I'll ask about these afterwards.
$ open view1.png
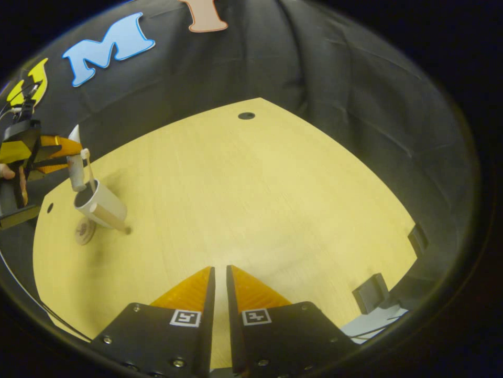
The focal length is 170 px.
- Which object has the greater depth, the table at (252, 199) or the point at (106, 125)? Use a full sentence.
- Comparing the table at (252, 199) with the point at (106, 125), the object at greater depth is the point at (106, 125).
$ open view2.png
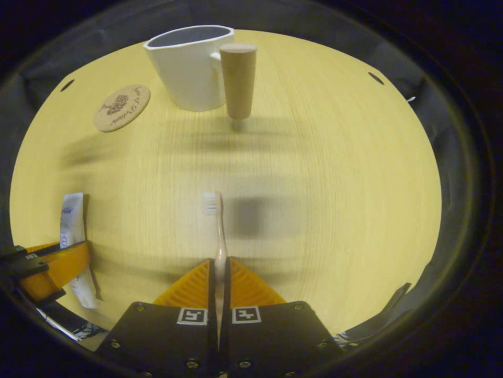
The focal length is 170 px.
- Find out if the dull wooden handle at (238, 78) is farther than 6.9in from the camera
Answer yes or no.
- No
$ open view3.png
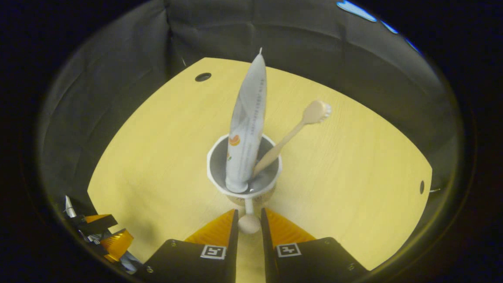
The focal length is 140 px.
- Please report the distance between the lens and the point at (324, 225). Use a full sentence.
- The z-distance from the camera to the point at (324, 225) is 7.3in.
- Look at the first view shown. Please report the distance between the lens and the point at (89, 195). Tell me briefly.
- The camera is separated from the point at (89, 195) by 9.0in.
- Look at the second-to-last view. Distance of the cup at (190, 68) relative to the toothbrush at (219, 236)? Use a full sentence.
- The 3D distance between the toothbrush at (219, 236) and the cup at (190, 68) comes to 6.5in.
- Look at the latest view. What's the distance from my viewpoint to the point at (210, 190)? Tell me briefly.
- The depth of the point at (210, 190) is 9.5in.
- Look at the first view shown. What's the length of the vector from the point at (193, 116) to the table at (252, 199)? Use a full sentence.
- The straight-line distance between the point at (193, 116) and the table at (252, 199) is 18.4in.
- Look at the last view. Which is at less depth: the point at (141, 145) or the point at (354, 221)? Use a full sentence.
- Comparing the point at (141, 145) and the point at (354, 221), the smaller distance from the camera belongs to the point at (354, 221).
